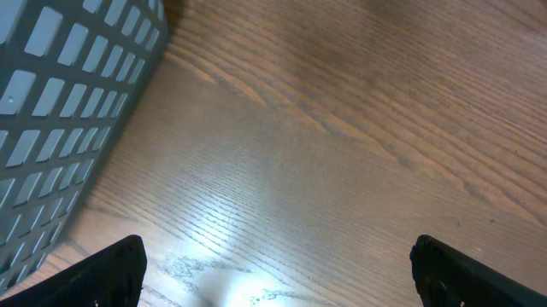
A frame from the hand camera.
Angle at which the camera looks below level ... 87 degrees
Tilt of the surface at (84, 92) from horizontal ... 83 degrees
